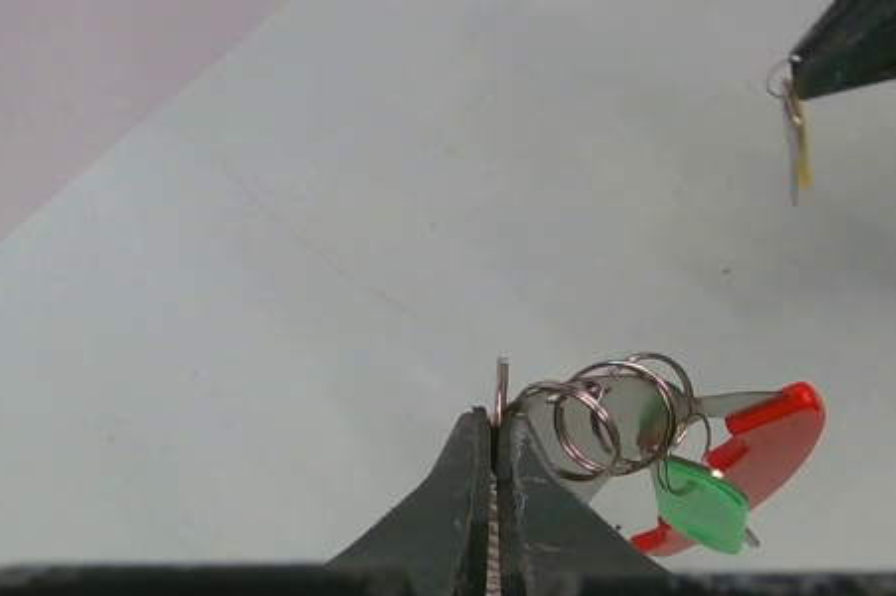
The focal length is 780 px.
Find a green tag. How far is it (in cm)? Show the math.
Position in the image: (698, 503)
Edge pixels: (653, 480), (746, 526)
Span in the image = √((746 − 653)² + (526 − 480)²) = 104 px
True span ≈ 2.9 cm
Distance from the camera = focal length × true span ÷ span in the image = 780 × 2.9 ÷ 104 = 21.8 cm
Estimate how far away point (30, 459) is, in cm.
46.4
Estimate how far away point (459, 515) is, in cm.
9.5
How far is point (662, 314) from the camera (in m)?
0.41
